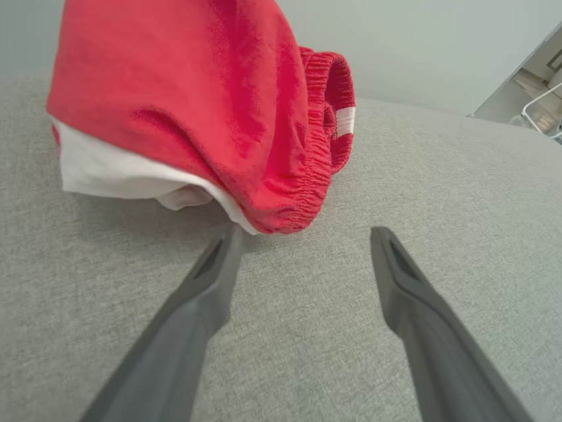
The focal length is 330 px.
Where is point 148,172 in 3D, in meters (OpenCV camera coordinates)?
(-0.044, -0.013, 0.110)

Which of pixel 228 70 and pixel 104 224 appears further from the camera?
pixel 104 224

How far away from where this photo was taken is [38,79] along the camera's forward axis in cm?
22.2

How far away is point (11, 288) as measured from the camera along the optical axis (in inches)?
5.31

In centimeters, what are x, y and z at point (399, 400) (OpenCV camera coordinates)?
(5.3, 8.5, 14.5)

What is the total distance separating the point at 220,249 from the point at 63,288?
0.278 feet

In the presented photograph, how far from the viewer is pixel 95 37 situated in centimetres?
12.0

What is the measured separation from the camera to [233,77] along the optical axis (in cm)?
13.1

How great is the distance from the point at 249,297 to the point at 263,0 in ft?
0.421

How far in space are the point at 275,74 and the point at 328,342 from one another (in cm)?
11.9

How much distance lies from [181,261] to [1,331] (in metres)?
0.072

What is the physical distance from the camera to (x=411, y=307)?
3.04 inches

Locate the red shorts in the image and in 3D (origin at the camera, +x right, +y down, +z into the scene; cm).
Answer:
[200,95], at (-3.0, -4.3, 12.1)

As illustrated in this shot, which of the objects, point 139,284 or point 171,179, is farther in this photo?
point 139,284

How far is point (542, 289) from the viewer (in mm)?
254

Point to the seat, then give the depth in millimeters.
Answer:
[467, 269], 227 millimeters

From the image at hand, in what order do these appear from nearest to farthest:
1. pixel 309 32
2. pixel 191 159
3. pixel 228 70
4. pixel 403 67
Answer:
pixel 191 159, pixel 228 70, pixel 309 32, pixel 403 67

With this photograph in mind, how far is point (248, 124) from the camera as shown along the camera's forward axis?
0.124 meters

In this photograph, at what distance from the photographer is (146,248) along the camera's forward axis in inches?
6.08
